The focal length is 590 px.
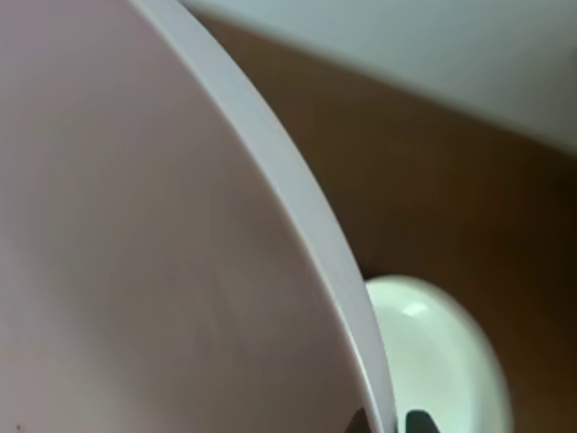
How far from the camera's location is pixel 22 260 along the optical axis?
0.495 ft

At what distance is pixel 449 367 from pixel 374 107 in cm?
25.2

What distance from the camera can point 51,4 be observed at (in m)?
0.12

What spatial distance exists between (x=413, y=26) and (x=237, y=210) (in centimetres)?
48.8

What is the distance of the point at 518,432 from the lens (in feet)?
1.51

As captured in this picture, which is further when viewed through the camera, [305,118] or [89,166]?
[305,118]

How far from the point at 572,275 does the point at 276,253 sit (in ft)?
1.95

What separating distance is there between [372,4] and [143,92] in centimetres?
45.1

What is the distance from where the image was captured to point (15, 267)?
0.15 m

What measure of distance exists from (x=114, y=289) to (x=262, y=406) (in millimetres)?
43

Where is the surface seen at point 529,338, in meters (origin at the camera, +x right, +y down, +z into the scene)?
(0.226, 0.115, 0.519)

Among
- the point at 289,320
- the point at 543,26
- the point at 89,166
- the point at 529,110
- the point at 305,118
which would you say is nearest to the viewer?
the point at 289,320

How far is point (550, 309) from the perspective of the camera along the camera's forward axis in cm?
55.7

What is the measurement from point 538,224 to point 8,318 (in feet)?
1.86

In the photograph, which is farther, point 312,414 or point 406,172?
point 406,172

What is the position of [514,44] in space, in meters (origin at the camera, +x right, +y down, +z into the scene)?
(0.231, -0.177, 0.570)

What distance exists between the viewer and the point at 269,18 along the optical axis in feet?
1.74

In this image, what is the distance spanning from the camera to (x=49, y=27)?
0.12 meters

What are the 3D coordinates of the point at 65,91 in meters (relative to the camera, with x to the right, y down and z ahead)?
(-0.044, -0.025, 0.126)

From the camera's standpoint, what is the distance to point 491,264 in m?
0.54

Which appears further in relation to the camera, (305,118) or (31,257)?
(305,118)

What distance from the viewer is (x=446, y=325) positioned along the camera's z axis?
45.0 centimetres

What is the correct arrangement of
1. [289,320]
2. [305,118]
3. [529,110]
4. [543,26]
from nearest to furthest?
[289,320]
[305,118]
[543,26]
[529,110]
